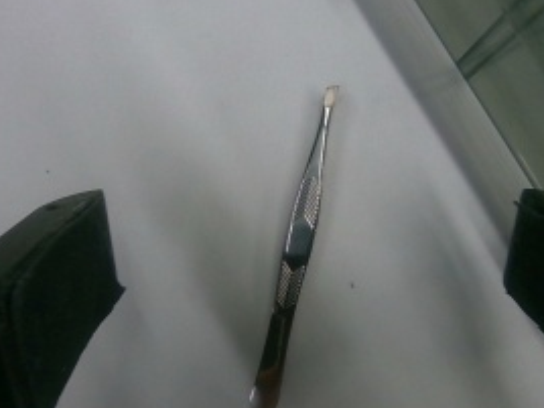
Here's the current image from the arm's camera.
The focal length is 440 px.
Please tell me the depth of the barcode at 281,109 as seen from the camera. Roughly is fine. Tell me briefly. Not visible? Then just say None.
None

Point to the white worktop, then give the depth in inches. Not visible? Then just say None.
53,80, 5 in

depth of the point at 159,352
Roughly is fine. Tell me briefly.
Depth: 4 in.

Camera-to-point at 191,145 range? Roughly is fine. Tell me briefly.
About 5 in from the camera.

